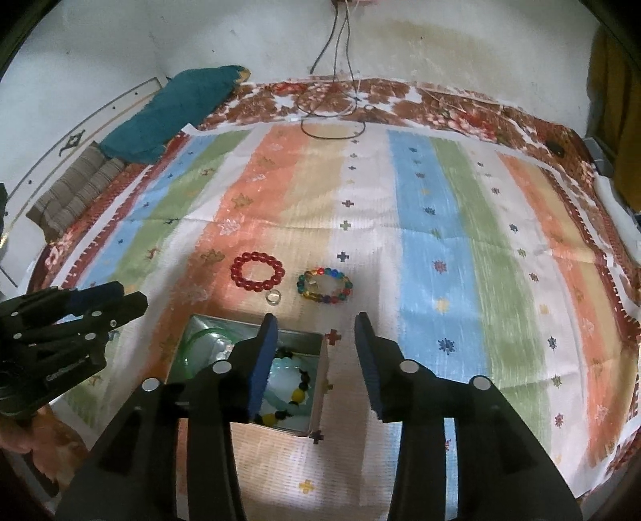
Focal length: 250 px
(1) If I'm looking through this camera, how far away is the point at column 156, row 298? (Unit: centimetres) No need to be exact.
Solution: 30 centimetres
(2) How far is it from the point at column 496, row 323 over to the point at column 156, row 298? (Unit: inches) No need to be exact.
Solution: 19 inches
